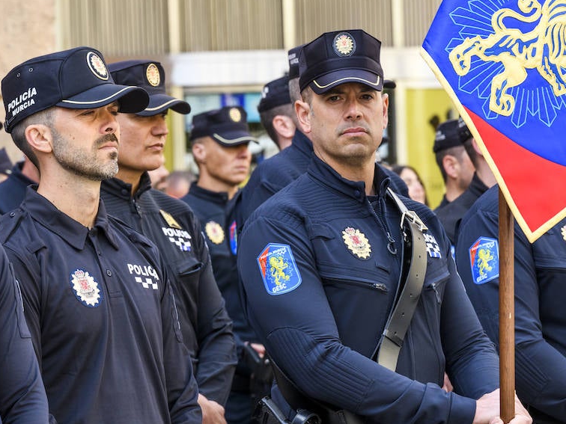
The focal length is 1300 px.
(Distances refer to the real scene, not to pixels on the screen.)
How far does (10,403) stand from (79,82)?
1.08m

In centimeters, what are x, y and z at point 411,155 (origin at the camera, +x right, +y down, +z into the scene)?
(110, -48, 1117)

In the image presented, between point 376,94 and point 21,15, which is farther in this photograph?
point 21,15

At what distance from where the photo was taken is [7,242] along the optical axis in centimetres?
393

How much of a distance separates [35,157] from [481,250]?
5.51 feet

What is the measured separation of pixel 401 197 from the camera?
4379 mm

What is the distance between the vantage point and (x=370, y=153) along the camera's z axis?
4232 mm

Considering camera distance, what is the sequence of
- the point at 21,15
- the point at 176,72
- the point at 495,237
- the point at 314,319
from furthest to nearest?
the point at 176,72 → the point at 21,15 → the point at 495,237 → the point at 314,319

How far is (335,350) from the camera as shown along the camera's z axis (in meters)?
3.87

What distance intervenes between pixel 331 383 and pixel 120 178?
1466mm

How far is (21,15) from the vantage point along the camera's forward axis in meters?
8.25

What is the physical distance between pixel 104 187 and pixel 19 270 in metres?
1.05

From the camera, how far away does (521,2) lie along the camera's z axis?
4.19 meters

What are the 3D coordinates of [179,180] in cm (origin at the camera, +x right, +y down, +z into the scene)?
(-78, -24, 974)

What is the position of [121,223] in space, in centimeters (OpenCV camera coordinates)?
(-53, 4, 426)

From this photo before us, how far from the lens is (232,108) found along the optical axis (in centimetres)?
753

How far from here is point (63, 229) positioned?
3.97 meters

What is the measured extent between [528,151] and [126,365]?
1.43 meters

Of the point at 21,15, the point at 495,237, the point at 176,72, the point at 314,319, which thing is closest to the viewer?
the point at 314,319

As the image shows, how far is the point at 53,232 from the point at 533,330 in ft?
5.63

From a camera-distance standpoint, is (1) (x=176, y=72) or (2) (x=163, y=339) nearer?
(2) (x=163, y=339)

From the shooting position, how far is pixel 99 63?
4154mm

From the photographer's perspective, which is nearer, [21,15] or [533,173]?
[533,173]
